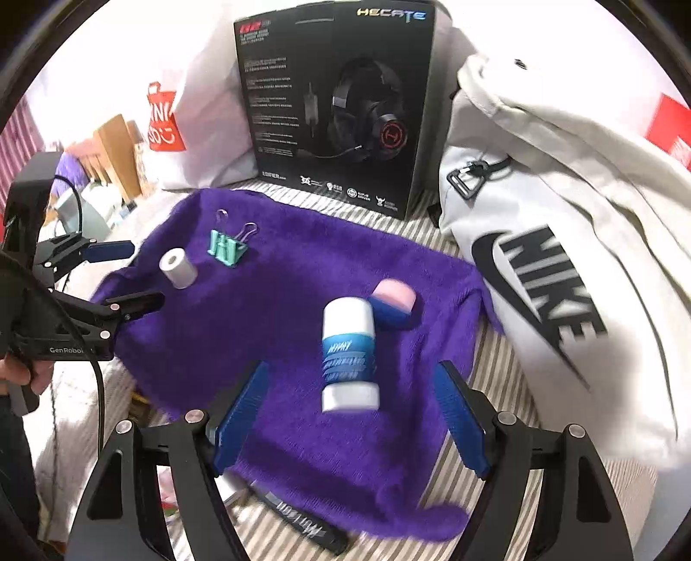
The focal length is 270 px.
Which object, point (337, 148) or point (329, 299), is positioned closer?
point (329, 299)

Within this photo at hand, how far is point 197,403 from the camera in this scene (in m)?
0.17

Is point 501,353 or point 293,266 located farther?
point 293,266

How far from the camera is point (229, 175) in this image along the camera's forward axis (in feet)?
1.03

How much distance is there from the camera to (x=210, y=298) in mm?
225

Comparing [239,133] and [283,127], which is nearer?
[283,127]

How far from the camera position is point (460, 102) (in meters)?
0.14

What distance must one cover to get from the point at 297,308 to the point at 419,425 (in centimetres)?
13.3

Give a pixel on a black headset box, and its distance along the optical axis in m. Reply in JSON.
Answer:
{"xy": [337, 104], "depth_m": 0.205}

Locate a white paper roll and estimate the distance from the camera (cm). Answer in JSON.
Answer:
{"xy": [178, 268], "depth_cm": 21.5}

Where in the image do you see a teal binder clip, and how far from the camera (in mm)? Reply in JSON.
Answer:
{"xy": [227, 248], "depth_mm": 240}

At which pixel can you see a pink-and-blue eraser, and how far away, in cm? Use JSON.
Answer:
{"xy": [394, 304], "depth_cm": 20.1}

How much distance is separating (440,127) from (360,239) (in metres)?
0.14

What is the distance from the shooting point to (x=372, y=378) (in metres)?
0.16

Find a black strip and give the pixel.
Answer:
(302,524)

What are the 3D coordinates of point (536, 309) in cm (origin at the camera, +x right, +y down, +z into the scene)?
(12.4, 1.1, 14.7)

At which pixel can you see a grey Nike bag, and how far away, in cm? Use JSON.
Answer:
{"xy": [540, 281], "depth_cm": 14.2}

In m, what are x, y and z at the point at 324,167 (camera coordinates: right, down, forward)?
(-0.030, -0.142, 0.274)

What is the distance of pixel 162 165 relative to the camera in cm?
27.5

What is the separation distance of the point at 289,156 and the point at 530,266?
276 millimetres

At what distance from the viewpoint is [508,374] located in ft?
0.62

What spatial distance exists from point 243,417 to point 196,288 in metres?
0.20

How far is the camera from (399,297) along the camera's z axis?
0.671 ft
